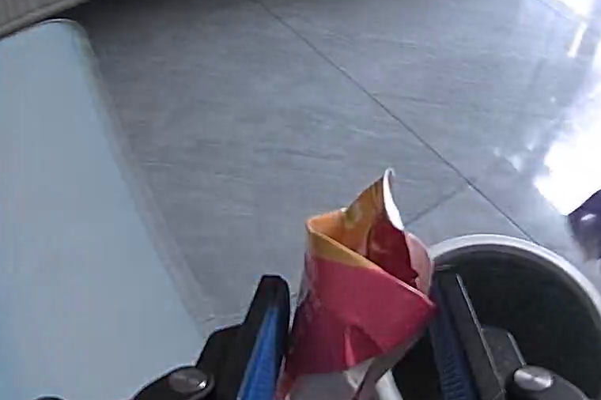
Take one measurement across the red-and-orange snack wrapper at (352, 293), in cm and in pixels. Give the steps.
True span ≈ 3.1 cm
Opposite edges: (302, 285), (434, 308)
Span in pixels = sqrt((434 - 302)^2 + (308 - 285)^2) = 134 px
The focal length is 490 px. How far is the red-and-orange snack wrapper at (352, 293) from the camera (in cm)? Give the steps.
Depth = focal length * true span / span in pixels = 490 * 3.1 / 134 = 11.3 cm
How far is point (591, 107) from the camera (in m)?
1.111
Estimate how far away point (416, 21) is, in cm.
126.1
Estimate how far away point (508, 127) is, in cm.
101.4
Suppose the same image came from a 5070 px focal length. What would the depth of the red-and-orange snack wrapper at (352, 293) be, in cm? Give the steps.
Depth = focal length * true span / span in pixels = 5070 * 3.1 / 134 = 117.3 cm
